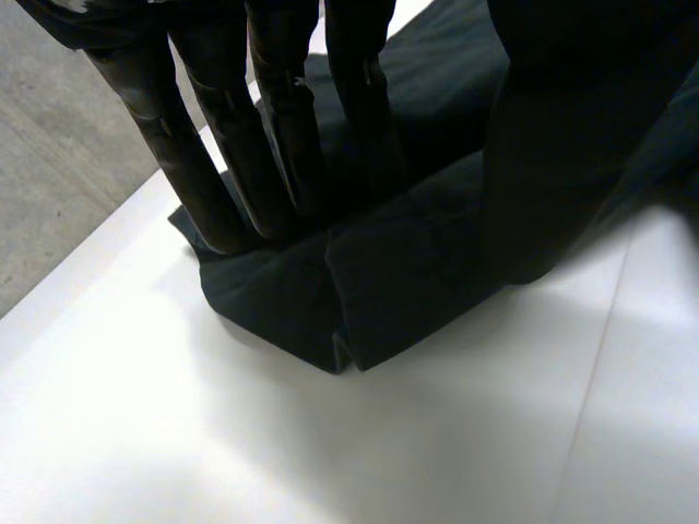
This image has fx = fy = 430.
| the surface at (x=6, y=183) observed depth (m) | 0.446 |
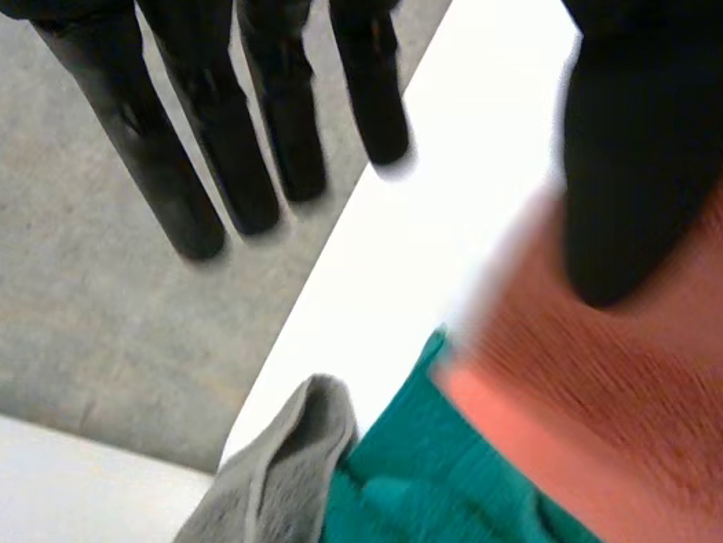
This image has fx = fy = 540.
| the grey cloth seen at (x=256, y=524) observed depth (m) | 0.227 |
